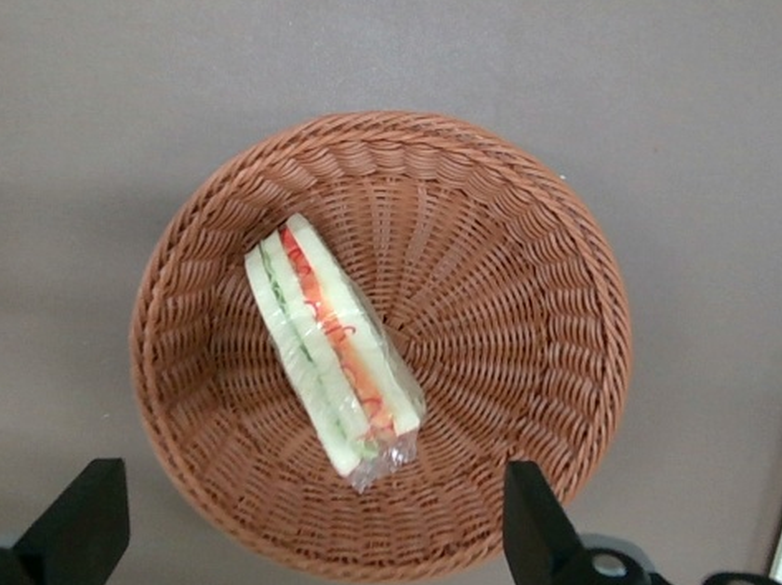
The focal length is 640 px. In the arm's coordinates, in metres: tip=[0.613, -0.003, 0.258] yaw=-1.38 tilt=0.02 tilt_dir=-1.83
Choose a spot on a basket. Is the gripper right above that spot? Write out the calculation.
Basket: pixel (486, 271)
Going straight down, the gripper lands at: (336, 304)
Offset right in the picture ≈ 0.093 m
Offset up in the picture ≈ 0.005 m
Picture right, in the arm's axes = (cos(yaw), sin(yaw)) = (cos(-1.38), sin(-1.38)) = (0.190, -0.982)
Picture up, in the arm's axes = (-sin(yaw), cos(yaw)) = (0.982, 0.190)
Move = offset right * picture right + offset up * picture up = 0.093 * (0.190, -0.982) + 0.005 * (0.982, 0.190) = (0.023, -0.090) m
New position = tip + move = (0.613, -0.003) + (0.023, -0.090) = (0.636, -0.093) m
Distance to move = sqrt(0.023^2 + (-0.090)^2) = 0.093 m
Lined up (within 0.02 m)? 0.093 >= 0.02, so no
